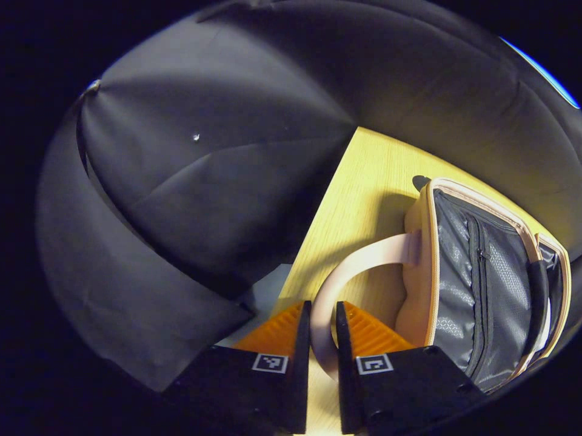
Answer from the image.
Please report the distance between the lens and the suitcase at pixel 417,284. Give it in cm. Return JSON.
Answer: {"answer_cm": 11.2}
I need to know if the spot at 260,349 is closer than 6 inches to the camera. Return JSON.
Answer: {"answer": true}
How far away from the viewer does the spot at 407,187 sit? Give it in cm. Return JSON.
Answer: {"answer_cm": 23.6}
